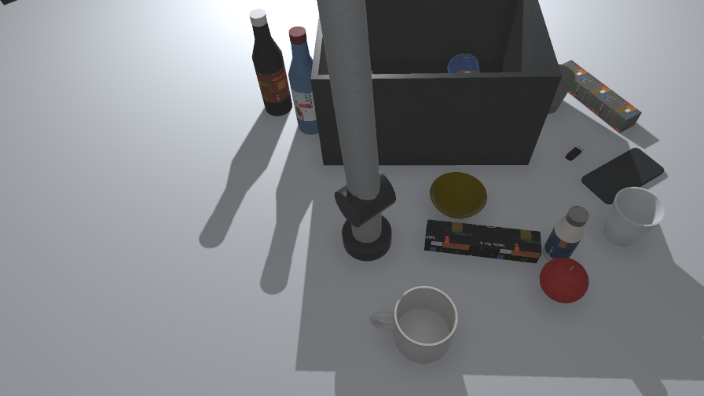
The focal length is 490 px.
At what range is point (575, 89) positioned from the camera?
3.417 feet

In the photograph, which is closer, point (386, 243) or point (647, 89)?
point (386, 243)

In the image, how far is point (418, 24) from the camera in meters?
1.040

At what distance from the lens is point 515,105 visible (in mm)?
829

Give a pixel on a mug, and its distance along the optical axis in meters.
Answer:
[421, 324], 0.774 meters

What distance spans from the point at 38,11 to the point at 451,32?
1124 millimetres

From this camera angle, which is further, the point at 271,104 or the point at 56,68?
the point at 56,68

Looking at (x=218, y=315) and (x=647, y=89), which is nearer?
(x=218, y=315)

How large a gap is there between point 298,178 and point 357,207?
0.876ft

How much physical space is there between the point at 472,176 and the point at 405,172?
0.427 feet

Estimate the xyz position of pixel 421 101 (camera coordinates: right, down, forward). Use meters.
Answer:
(0.118, -0.163, 0.830)

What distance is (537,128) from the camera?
2.858ft

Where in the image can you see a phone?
[621,174]

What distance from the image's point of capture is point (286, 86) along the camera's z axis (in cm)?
102.2

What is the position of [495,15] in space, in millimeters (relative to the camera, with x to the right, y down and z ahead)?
(296, -378, 1015)

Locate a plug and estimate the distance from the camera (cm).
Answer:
(574, 152), 95.6 cm

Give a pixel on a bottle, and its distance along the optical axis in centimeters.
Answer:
(269, 67), 95.8 centimeters

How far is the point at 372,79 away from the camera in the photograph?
79.5cm

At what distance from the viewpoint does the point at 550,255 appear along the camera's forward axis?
0.818 meters

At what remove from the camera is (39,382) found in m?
0.754

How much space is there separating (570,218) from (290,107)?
2.010ft
